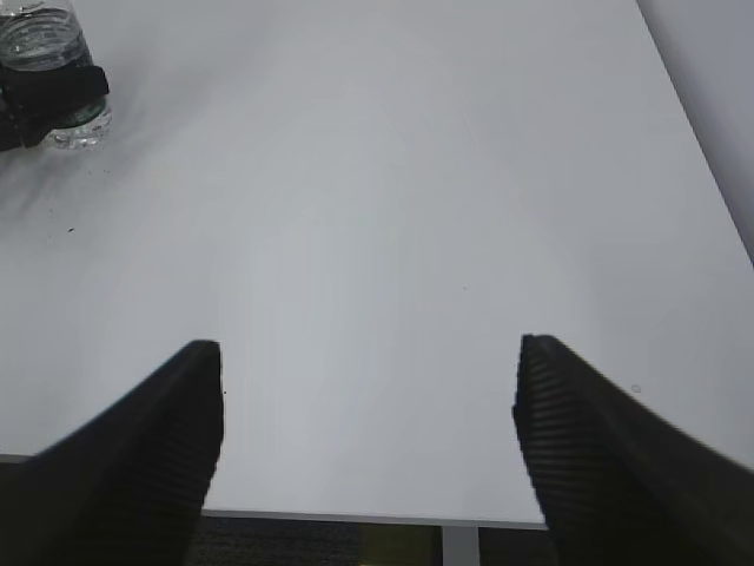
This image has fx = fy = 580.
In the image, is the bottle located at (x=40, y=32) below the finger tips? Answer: no
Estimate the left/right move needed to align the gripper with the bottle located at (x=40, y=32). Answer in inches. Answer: left: 8.7in
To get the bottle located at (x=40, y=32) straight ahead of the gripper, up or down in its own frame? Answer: up
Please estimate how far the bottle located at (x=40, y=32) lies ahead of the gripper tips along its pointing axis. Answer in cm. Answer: 33.3cm
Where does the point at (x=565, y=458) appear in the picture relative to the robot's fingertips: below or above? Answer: below
